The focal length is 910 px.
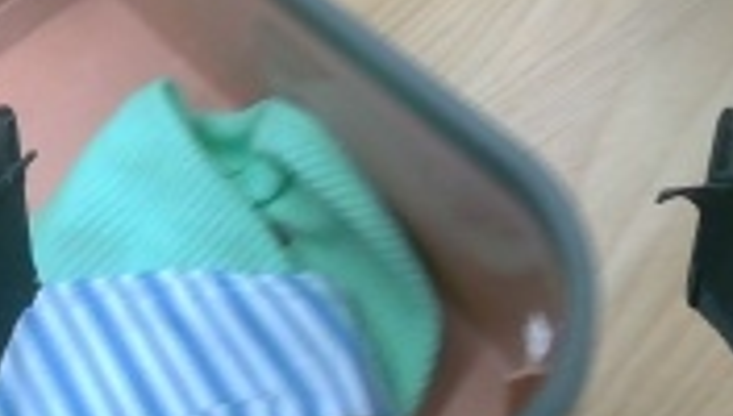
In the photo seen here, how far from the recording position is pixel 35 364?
0.739 ft

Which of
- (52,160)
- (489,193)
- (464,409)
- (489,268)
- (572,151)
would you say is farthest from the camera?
(52,160)

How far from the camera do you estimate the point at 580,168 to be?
10.24 inches

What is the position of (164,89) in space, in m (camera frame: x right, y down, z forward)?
(-0.056, -0.033, 0.247)

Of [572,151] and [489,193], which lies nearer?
[489,193]

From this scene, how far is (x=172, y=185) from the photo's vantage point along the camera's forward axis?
24.0 centimetres

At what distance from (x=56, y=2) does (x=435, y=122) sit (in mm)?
205

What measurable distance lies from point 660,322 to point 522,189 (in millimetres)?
94

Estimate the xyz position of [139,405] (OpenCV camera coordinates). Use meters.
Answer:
(-0.056, 0.048, 0.219)

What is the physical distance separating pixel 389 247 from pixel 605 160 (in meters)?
0.076

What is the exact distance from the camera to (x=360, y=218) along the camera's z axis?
0.221 metres

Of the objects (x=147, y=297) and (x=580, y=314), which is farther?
(x=147, y=297)

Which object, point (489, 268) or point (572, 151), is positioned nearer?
point (489, 268)

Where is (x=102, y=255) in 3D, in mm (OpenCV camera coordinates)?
(-71, 13, 239)

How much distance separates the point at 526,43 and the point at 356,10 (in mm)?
59

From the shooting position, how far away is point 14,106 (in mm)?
304

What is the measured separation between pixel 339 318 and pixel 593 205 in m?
0.080

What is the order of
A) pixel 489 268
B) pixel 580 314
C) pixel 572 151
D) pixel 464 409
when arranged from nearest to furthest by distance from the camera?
pixel 580 314 → pixel 489 268 → pixel 464 409 → pixel 572 151

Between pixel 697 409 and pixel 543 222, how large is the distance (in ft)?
0.310

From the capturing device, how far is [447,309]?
0.241 meters

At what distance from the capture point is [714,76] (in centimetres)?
26.7

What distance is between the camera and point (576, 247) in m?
0.152

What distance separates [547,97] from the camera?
27.3 centimetres
